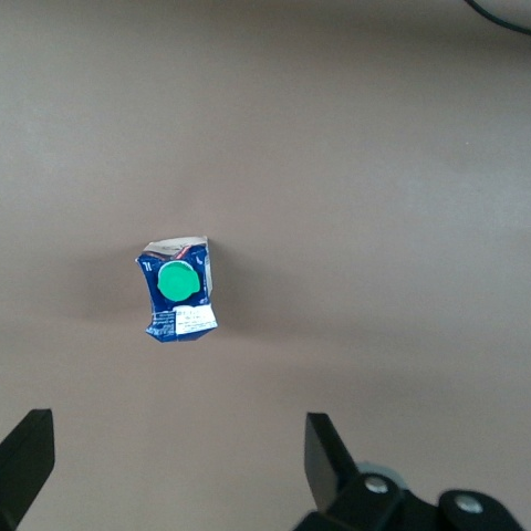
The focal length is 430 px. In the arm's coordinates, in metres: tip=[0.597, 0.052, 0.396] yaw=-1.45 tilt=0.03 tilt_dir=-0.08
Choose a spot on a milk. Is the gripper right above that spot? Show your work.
Milk: at (177, 289)
Going straight down, the gripper lands at: (195, 318)
Offset right in the image ≈ -0.014 m
Offset up in the image ≈ 0.025 m
Image right, in the arm's axes = (cos(yaw), sin(yaw)) = (cos(-1.45), sin(-1.45)) = (0.121, -0.993)
Image up, in the arm's axes = (-sin(yaw), cos(yaw)) = (0.993, 0.121)
Move = offset right * image right + offset up * image up = -0.014 * (0.121, -0.993) + 0.025 * (0.993, 0.121) = (0.023, 0.017) m
New position = tip + move = (0.597, 0.052) + (0.023, 0.017) = (0.620, 0.069) m
Distance to move = sqrt(0.023^2 + 0.017^2) = 0.029 m
Lined up (within 0.02 m)? 0.029 >= 0.02, so no
